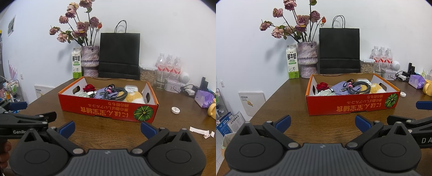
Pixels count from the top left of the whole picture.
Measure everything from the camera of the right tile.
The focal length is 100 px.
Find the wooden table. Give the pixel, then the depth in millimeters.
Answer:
(291, 100), 406 millimeters

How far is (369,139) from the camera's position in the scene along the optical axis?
0.064 metres

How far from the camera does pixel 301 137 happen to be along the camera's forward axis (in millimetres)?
230

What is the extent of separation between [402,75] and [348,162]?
867mm

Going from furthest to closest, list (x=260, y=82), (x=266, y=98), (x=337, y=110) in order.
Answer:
1. (x=266, y=98)
2. (x=260, y=82)
3. (x=337, y=110)

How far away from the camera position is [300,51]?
0.588 metres

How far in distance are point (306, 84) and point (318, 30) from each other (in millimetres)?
394

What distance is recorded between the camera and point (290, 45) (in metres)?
0.619

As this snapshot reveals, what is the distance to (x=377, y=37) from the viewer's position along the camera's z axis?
606mm

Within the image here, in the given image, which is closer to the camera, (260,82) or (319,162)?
(319,162)

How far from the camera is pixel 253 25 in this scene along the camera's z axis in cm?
59.4

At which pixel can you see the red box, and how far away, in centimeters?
(352, 104), 29.1 centimeters

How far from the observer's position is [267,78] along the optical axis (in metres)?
0.799

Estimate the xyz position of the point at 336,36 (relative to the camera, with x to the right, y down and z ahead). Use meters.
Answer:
(0.080, -0.330, 0.546)

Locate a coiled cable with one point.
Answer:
(359, 88)

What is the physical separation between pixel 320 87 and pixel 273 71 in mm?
550

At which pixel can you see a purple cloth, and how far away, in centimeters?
(340,88), 42.4 centimeters

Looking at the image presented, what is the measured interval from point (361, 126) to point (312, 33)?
687mm

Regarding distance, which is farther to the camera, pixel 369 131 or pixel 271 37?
pixel 271 37

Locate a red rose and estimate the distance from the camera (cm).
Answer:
(322, 86), 44.3 cm

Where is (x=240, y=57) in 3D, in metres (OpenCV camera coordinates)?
(-0.846, -0.340, 0.720)

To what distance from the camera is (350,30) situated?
518 millimetres
